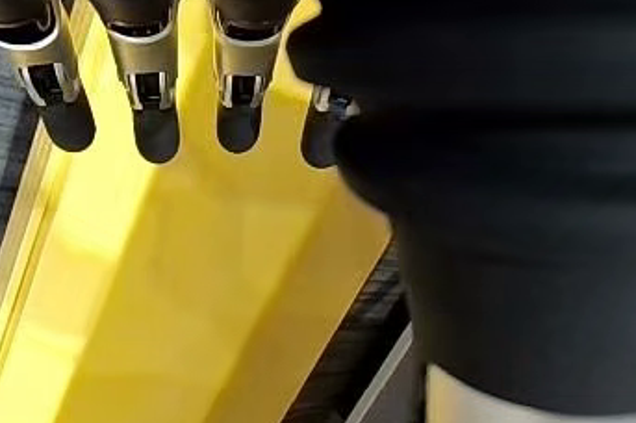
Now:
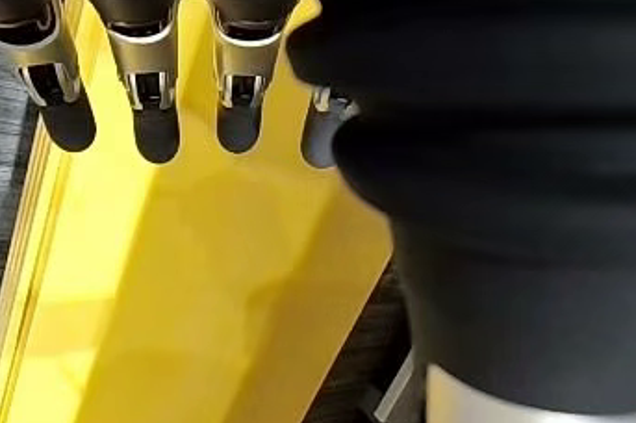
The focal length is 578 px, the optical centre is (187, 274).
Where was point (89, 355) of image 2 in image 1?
[64, 379]
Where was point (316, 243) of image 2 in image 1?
[286, 279]
